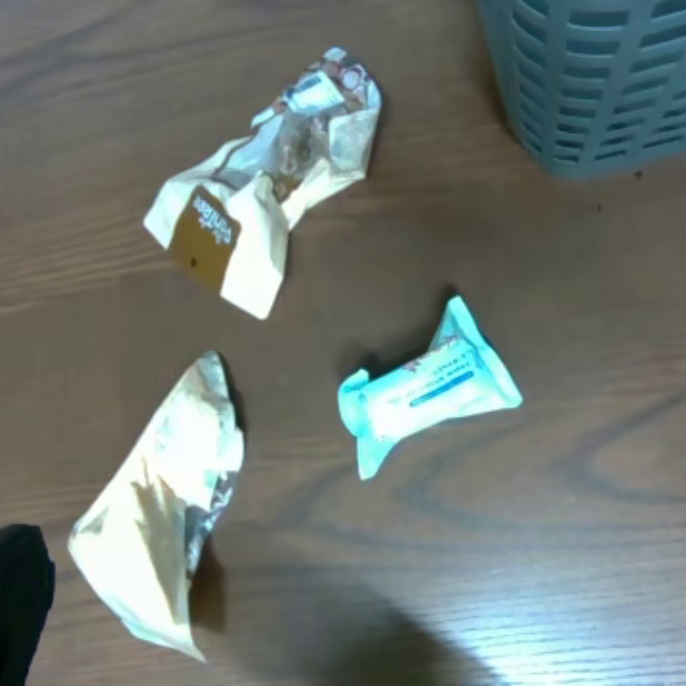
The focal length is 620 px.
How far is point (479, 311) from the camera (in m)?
0.463
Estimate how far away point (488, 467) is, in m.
0.439
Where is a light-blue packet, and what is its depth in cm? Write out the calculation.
Position in the image: (454, 383)
Edge pixels: (344, 420), (491, 349)
Span in the image = sqrt((491 - 344)^2 + (420 - 349)^2) = 163 px
Actual span ≈ 11.5 cm
Distance = focal length * actual span / span in the image = 620 * 11.5 / 163 = 43.7 cm
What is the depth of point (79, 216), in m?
0.558
